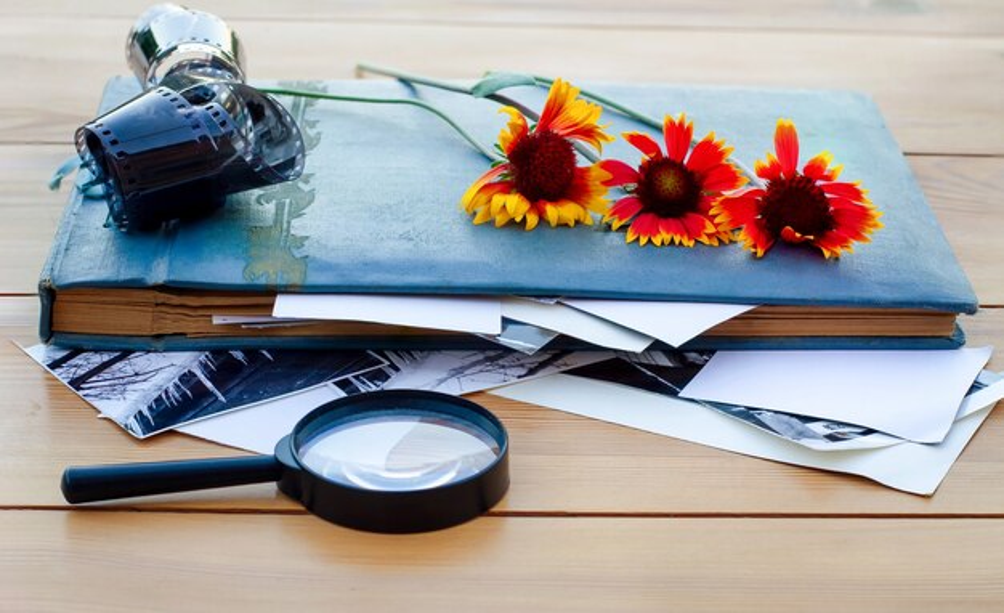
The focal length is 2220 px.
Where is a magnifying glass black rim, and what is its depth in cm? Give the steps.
Pixel: (395, 501)
Endpoints: (284, 470), (507, 469)
Apparent span = sqrt((507 - 284)^2 + (470 - 469)^2) = 223 px
Real span ≈ 6.8 cm
Depth = focal length * real span / apparent span = 2220 * 6.8 / 223 = 67.7 cm
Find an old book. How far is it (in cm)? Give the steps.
Pixel: (438, 246)
Endpoints: (53, 246), (939, 227)
Apparent span = sqrt((939 - 53)^2 + (246 - 227)^2) = 886 px
Real span ≈ 31.0 cm
Depth = focal length * real span / apparent span = 2220 * 31.0 / 886 = 77.7 cm
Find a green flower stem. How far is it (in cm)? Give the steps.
Pixel: (387, 100)
Endpoints: (262, 87), (499, 158)
Apparent span = sqrt((499 - 262)^2 + (158 - 87)^2) = 247 px
Real span ≈ 9.9 cm
Depth = focal length * real span / apparent span = 2220 * 9.9 / 247 = 89.0 cm
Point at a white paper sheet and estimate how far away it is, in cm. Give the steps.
Pixel: (847, 385)
Endpoints: (690, 382), (966, 389)
Apparent span = sqrt((966 - 690)^2 + (389 - 382)^2) = 276 px
Real span ≈ 9.4 cm
Depth = focal length * real span / apparent span = 2220 * 9.4 / 276 = 75.6 cm
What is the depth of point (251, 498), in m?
0.69
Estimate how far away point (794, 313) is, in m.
0.77
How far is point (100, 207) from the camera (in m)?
0.80
